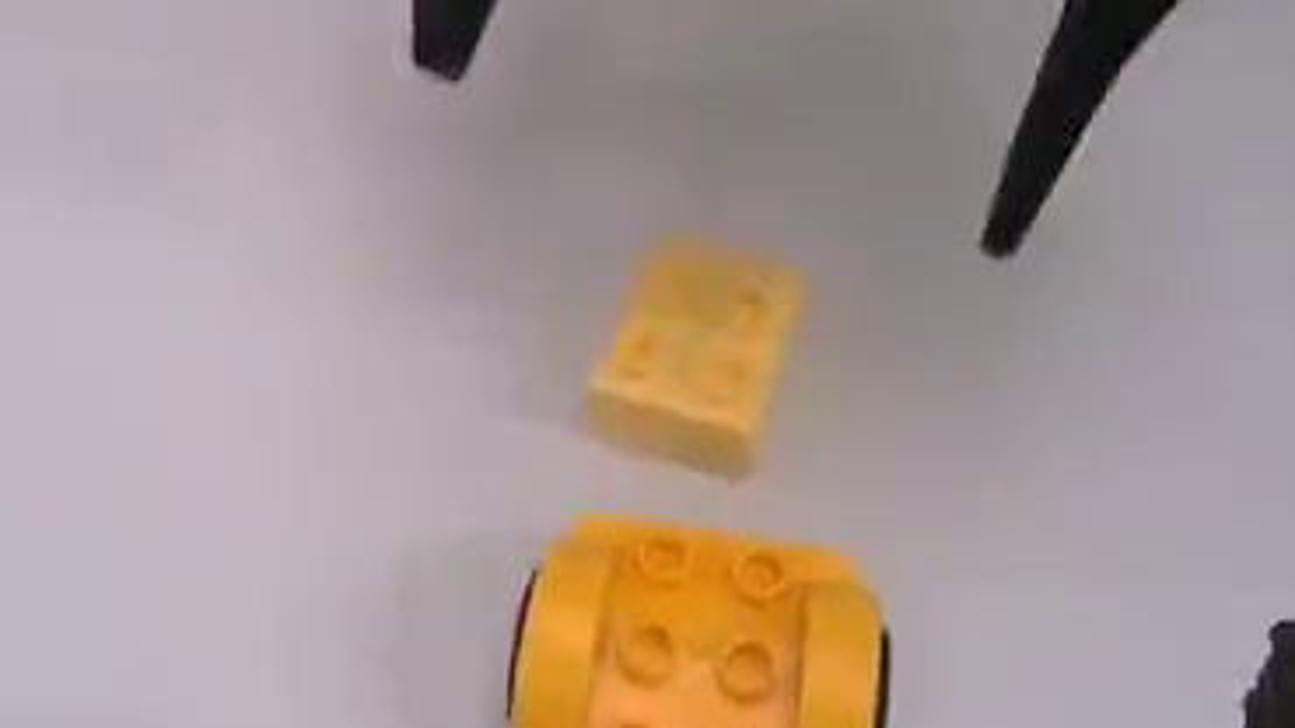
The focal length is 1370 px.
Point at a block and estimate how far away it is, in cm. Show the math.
Position in the image: (687, 376)
Opposite edges: (663, 456), (726, 249)
Size in the image = √((726 - 663)² + (456 - 249)²) = 216 px
True size ≈ 4.3 cm
Depth = focal length · true size / size in the image = 1370 · 4.3 / 216 = 27.3 cm
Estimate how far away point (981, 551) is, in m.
0.253
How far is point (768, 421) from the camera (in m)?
0.271
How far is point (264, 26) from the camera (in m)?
0.345
